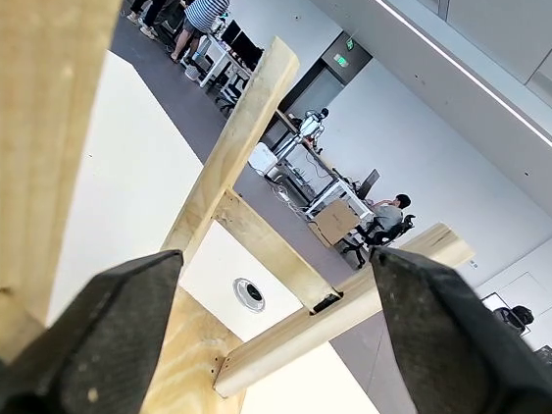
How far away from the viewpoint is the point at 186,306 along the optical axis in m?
0.277

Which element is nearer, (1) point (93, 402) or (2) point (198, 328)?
(1) point (93, 402)

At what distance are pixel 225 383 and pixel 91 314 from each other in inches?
7.89

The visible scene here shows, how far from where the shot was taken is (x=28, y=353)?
5.4 centimetres

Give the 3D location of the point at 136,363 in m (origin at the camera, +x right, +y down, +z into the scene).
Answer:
(-0.034, 0.038, 0.071)

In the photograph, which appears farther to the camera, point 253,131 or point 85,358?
point 253,131

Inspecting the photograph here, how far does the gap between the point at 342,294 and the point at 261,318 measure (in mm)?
200

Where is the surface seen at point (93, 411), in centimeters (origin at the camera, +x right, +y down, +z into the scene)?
(-3.6, 4.0, 5.7)

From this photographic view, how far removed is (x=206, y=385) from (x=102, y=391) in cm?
19.9

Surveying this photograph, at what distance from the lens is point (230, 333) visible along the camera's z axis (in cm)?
28.9

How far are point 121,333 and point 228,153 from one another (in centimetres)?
12.9

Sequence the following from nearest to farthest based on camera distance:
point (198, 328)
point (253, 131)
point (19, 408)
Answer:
point (19, 408) < point (253, 131) < point (198, 328)

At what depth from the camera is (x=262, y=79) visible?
170 millimetres

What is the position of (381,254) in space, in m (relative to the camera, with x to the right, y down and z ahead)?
(0.034, 0.016, 0.094)

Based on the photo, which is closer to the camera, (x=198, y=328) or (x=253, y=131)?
(x=253, y=131)

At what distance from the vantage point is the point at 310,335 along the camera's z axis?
0.619 feet

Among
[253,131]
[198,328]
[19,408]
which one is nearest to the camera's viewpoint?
[19,408]

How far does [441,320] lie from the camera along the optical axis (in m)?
0.059

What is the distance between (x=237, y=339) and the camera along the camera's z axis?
28.8cm

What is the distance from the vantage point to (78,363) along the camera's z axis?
0.177ft

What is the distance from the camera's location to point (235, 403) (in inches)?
9.29

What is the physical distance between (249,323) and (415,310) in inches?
11.56
